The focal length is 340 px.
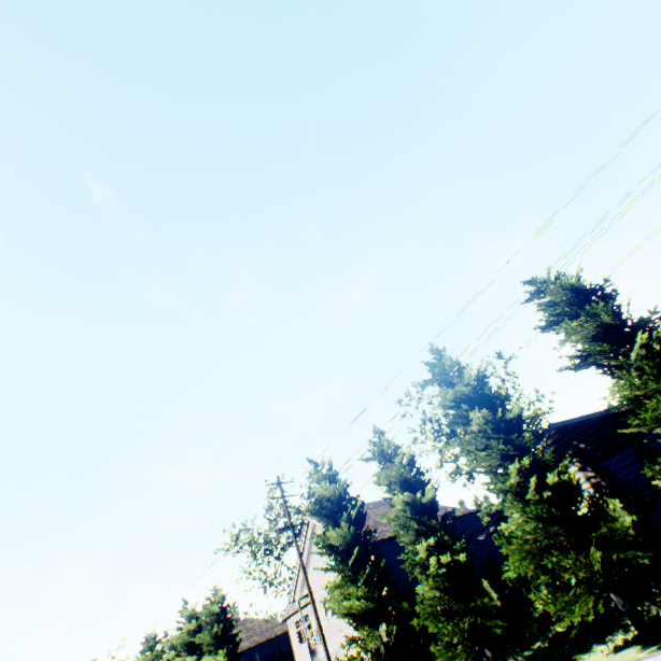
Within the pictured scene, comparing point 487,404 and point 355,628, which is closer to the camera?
point 487,404

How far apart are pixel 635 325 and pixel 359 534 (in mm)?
16425

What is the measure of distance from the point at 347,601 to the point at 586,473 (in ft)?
40.7

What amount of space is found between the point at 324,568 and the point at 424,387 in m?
11.7

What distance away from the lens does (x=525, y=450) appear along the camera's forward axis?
1324 cm

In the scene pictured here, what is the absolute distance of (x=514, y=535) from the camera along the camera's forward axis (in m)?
13.1

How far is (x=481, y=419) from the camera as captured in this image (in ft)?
47.5

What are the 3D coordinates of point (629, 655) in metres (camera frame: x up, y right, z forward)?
(-9.59, 8.85, 10.18)

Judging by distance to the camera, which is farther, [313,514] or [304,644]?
[304,644]

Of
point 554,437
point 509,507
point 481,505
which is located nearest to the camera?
point 509,507

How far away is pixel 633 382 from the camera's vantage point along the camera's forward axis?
34.2 ft

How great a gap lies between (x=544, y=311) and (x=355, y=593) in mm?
15972

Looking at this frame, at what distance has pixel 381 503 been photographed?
33771 millimetres

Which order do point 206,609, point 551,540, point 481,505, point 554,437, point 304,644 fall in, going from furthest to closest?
point 481,505
point 304,644
point 206,609
point 554,437
point 551,540

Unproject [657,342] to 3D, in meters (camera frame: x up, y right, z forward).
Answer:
(-0.40, 10.50, 10.92)

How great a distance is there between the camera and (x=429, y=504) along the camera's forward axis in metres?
15.9

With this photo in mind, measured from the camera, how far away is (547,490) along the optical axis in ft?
38.9

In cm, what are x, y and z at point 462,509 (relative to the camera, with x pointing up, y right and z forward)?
(-1730, 1280, 3328)

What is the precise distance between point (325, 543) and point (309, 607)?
862 inches

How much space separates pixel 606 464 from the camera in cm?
1448

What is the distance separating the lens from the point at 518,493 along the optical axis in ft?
41.5

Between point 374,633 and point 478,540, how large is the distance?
1939 cm

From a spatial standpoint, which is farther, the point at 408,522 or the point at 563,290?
the point at 408,522
